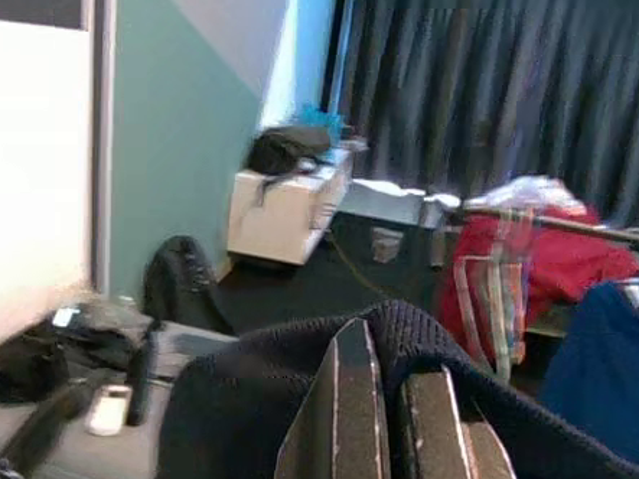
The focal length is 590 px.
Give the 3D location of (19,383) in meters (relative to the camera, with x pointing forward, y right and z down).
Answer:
(0.978, -0.499, 0.239)

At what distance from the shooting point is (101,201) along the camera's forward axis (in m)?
1.35

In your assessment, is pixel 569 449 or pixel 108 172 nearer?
pixel 569 449

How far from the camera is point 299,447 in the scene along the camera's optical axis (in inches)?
2.95

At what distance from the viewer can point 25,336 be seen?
3.231ft

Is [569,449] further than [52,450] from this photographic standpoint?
No

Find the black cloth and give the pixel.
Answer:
[231, 465]

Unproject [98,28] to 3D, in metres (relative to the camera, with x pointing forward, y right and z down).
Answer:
(1.242, -0.457, -0.437)

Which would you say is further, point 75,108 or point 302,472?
point 75,108

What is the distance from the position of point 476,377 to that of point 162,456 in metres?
0.07

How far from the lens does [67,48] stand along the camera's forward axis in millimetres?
1158

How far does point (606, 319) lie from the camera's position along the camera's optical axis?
3.226 ft

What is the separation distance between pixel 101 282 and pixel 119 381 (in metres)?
0.39

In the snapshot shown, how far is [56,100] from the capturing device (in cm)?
115.1

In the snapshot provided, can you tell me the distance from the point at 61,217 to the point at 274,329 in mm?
1210

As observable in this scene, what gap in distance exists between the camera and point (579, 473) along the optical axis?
9.5cm

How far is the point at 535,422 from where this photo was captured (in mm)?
93

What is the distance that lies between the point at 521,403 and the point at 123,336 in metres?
1.13
